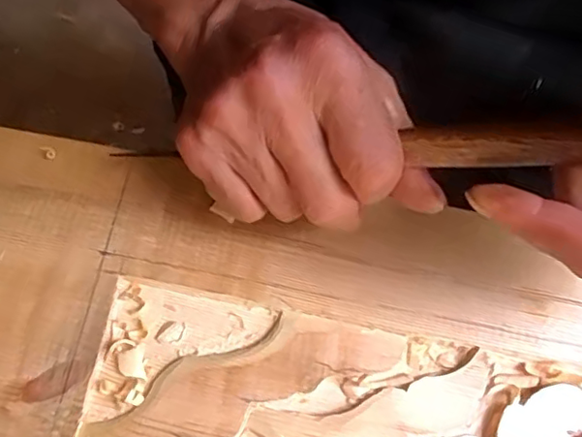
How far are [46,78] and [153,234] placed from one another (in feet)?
3.226

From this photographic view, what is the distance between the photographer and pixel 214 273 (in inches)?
11.77

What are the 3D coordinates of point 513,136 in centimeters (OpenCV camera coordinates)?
(8.2, -2.9, 23.4)

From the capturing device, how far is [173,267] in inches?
11.76

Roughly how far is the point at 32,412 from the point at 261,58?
203mm

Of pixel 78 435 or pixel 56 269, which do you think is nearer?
pixel 78 435

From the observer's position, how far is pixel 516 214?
221 mm

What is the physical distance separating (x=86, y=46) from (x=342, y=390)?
1.123 metres

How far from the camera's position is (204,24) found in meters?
0.292

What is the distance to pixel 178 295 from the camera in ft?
0.979

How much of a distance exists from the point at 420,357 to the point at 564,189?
108 millimetres

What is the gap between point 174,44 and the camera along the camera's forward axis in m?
0.303

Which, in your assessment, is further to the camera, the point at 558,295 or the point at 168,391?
the point at 558,295

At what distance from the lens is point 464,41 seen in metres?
0.387

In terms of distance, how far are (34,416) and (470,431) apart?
8.48 inches

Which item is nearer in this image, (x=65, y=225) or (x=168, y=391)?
(x=168, y=391)

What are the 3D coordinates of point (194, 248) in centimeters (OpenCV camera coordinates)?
(-5.3, 1.7, 30.4)

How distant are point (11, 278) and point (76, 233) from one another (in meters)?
0.042

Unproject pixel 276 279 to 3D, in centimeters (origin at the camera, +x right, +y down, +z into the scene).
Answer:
(-0.8, 3.3, 30.0)

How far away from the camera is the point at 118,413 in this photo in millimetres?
266

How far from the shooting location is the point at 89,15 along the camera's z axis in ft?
4.094
